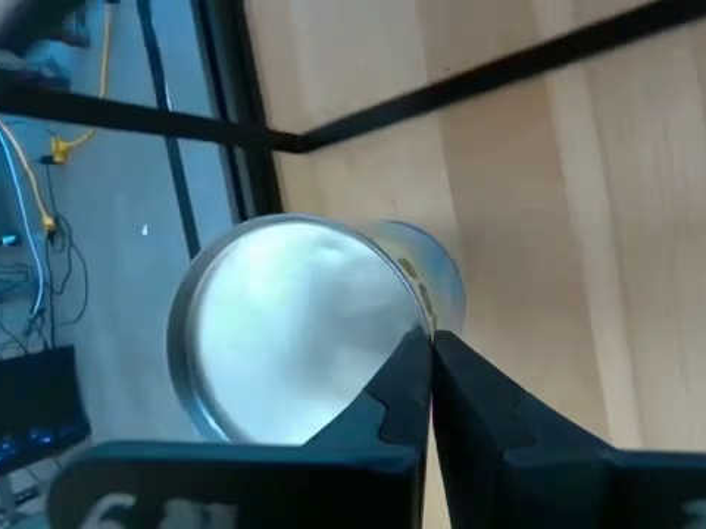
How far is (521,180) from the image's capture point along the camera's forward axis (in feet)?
0.624

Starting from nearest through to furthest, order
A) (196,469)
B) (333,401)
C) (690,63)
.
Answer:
(196,469) < (333,401) < (690,63)

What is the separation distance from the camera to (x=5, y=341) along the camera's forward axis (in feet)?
8.080

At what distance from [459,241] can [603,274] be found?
0.199 feet

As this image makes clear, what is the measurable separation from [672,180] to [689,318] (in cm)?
4.9

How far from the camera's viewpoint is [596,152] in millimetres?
172

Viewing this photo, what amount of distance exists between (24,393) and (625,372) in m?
2.573

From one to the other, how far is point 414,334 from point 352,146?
0.155 metres

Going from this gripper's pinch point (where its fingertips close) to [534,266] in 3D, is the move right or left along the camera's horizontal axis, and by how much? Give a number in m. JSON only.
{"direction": "right", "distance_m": 0.057}

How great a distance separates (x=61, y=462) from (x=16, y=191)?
1356 mm

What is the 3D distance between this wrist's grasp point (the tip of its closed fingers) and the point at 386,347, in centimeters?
1.3

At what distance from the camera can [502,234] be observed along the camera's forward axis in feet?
0.648

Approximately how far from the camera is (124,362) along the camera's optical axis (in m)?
2.078

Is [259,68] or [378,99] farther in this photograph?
[259,68]

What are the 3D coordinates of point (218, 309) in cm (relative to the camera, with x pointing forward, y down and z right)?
(12.7, 1.2, -3.5)

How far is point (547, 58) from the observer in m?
0.178

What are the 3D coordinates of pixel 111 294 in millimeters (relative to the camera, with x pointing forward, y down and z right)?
(2074, 128, -1021)

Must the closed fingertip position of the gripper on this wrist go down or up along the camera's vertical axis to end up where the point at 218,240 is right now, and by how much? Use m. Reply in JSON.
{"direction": "up", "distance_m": 0.026}

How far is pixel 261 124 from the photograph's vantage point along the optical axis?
26.6 cm

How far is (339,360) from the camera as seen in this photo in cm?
12.1

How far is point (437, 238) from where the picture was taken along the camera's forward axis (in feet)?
0.709

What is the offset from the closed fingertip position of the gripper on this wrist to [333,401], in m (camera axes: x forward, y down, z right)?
(0.014, 0.015, -0.022)

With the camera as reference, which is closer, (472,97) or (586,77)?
(586,77)

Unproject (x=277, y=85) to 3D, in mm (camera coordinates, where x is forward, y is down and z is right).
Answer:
(263, -97, -41)

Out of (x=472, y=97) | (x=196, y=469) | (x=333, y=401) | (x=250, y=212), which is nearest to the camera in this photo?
(x=196, y=469)

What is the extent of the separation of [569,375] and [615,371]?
0.057ft
